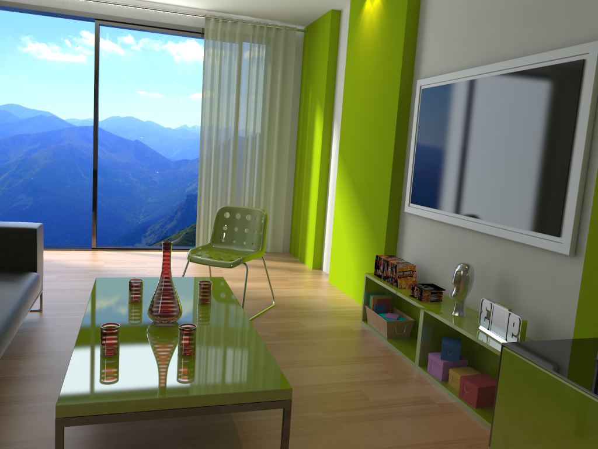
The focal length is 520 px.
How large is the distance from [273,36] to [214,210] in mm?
2040

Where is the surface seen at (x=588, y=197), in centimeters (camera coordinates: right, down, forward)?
(127, -12, 227)

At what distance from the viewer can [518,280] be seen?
8.77 feet

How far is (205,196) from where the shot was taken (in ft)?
19.0

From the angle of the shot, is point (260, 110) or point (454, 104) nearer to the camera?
point (454, 104)

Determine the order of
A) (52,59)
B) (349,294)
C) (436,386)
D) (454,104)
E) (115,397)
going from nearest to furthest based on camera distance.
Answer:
(115,397) < (436,386) < (454,104) < (349,294) < (52,59)

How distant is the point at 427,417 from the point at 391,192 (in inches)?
70.6

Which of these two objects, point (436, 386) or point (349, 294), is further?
point (349, 294)

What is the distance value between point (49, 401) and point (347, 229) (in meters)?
2.83

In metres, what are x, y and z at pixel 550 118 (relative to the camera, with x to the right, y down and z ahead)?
(1.19, -0.50, 2.45)

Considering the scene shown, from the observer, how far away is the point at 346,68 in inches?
186

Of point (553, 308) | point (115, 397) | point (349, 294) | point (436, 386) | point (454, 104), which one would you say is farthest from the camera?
point (349, 294)

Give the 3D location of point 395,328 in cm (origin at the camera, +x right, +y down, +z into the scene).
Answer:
(65, 69, 347)

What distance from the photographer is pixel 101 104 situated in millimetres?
11135

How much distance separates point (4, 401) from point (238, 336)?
1100mm

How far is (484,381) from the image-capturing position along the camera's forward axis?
2.63 metres

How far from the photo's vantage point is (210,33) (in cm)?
555

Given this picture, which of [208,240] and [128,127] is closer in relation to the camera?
[208,240]

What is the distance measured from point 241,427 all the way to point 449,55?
2.54 meters

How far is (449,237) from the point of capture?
10.7 feet

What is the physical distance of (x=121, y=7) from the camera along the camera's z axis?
212 inches

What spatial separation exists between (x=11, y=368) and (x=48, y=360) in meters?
0.18

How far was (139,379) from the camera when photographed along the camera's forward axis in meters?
1.91
